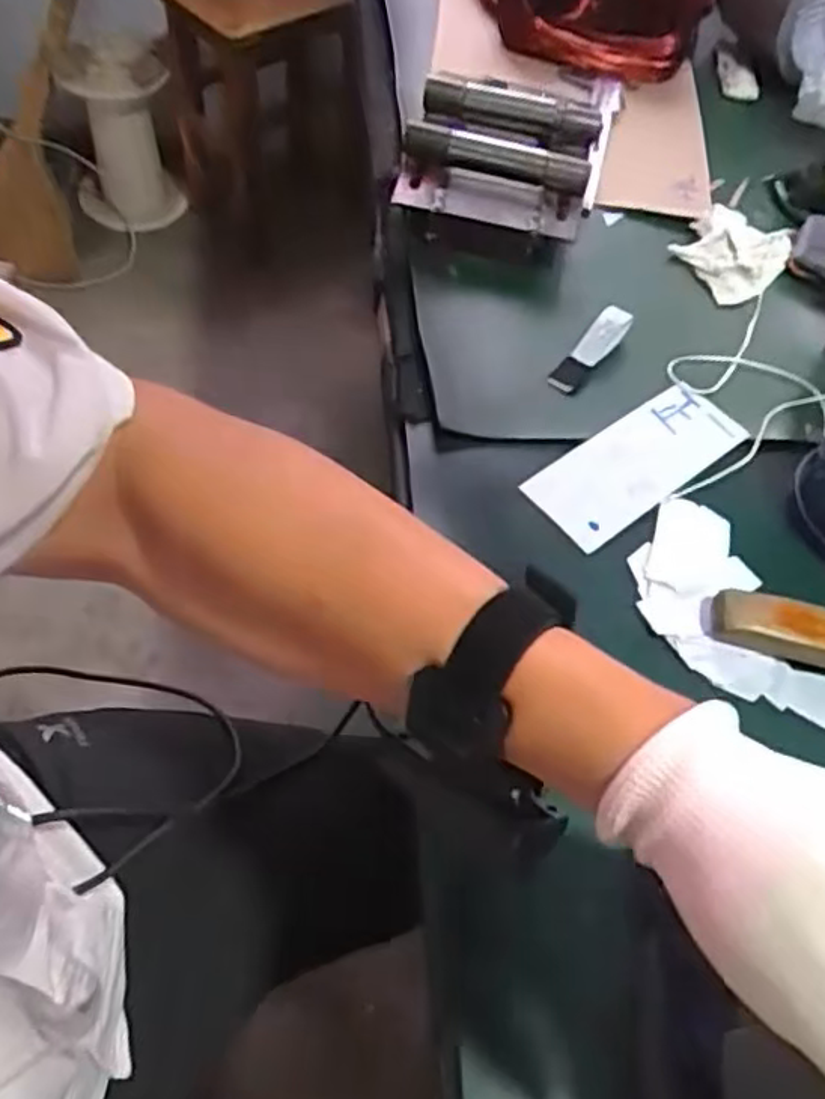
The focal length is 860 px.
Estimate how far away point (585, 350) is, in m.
0.557
